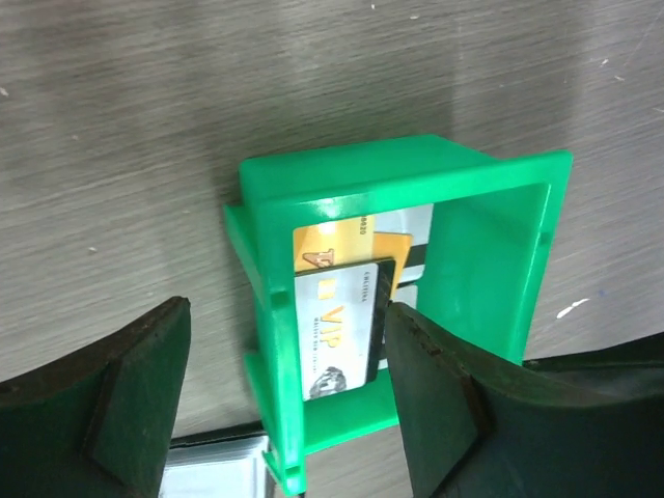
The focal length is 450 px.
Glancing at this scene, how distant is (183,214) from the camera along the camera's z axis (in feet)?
0.665

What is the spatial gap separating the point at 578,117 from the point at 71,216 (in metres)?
0.277

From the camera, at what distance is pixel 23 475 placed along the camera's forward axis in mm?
55

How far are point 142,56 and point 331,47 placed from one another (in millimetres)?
80

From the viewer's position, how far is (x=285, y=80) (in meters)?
0.195

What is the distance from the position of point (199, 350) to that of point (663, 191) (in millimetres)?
335

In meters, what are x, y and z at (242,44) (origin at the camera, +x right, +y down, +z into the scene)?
(-0.037, -0.084, 0.181)

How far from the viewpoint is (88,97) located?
6.56 inches

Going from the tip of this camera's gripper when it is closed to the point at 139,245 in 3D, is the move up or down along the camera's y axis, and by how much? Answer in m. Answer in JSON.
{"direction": "up", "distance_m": 0.021}

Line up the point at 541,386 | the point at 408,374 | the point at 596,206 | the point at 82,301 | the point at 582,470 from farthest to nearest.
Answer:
the point at 596,206 > the point at 82,301 > the point at 408,374 > the point at 541,386 > the point at 582,470

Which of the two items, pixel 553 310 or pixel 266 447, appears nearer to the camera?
pixel 266 447

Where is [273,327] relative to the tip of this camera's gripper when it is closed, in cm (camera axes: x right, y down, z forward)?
(-0.5, 0.8, 0.2)

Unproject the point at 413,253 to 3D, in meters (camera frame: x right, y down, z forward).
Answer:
(0.042, 0.003, 0.241)

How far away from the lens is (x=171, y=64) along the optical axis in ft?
0.571

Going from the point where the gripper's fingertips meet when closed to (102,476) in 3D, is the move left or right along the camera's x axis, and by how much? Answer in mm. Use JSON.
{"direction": "left", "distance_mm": 26}

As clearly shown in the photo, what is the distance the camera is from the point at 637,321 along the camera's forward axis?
0.405 m

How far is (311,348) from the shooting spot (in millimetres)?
237

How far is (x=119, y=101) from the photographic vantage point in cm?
17.2

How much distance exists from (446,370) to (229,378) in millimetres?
192

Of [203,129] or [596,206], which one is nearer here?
[203,129]

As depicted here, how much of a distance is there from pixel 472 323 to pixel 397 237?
0.185ft

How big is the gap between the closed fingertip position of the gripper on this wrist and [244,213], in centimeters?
6.5

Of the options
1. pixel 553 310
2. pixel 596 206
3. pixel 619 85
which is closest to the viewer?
pixel 619 85

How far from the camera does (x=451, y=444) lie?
0.287 feet

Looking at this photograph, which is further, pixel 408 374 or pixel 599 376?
pixel 599 376

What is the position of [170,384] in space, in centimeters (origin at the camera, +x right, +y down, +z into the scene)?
(-4.5, 3.7, 12.0)

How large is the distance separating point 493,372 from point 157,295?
0.573ft
